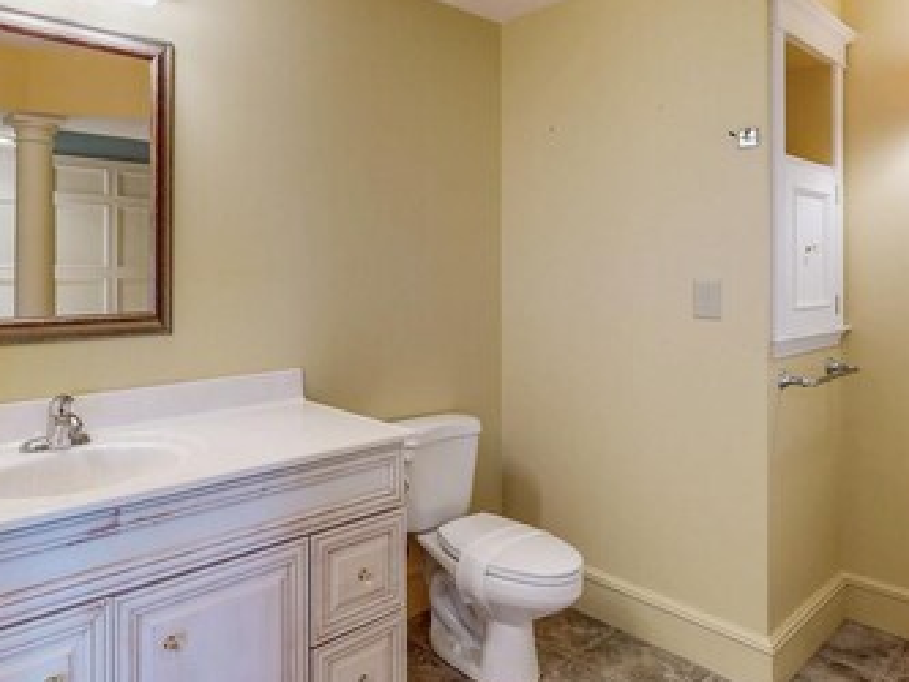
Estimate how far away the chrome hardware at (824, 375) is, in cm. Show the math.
Opposite edges: (776, 387), (855, 365)
Actual size ≈ 27.7 cm
Size in the image = √((855 - 776)² + (387 - 365)²) = 82 px
Focal length ≈ 680 px
Depth = focal length · actual size / size in the image = 680 · 27.7 / 82 = 229.7 cm
